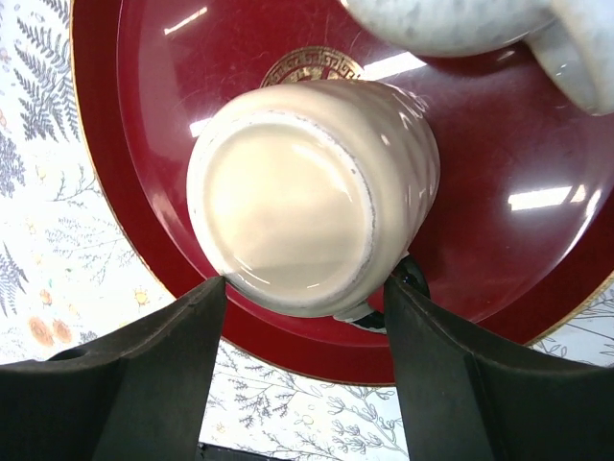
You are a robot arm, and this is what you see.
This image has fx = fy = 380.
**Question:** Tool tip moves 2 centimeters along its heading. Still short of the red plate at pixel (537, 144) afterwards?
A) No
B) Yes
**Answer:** B) Yes

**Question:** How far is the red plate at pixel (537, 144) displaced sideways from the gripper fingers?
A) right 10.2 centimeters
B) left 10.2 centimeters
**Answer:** A) right 10.2 centimeters

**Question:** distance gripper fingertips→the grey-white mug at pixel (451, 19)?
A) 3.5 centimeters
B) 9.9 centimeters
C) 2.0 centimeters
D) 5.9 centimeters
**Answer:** B) 9.9 centimeters

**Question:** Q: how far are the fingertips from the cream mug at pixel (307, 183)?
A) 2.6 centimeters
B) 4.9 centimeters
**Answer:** B) 4.9 centimeters

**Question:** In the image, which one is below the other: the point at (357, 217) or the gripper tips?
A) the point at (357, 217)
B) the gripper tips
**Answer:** B) the gripper tips

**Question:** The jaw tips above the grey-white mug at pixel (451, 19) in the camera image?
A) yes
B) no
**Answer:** B) no

